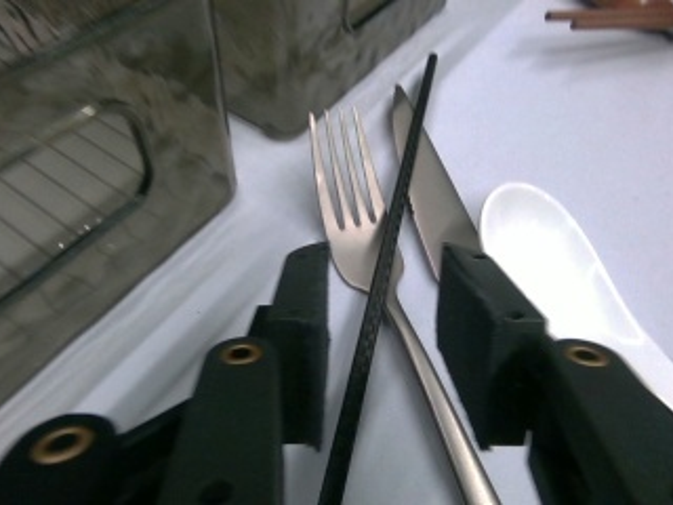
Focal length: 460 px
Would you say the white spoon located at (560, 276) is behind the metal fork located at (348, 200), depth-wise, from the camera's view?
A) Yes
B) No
B)
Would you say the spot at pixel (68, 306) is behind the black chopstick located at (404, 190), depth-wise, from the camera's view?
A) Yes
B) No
B)
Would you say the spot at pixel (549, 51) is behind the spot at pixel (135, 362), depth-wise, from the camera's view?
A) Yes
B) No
A)
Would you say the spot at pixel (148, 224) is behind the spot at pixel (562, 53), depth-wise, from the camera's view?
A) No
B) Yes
A)
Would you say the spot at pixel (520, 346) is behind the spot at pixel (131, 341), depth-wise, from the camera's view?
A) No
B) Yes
A)
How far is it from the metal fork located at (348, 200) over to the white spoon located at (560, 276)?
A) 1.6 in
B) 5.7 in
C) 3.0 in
C)
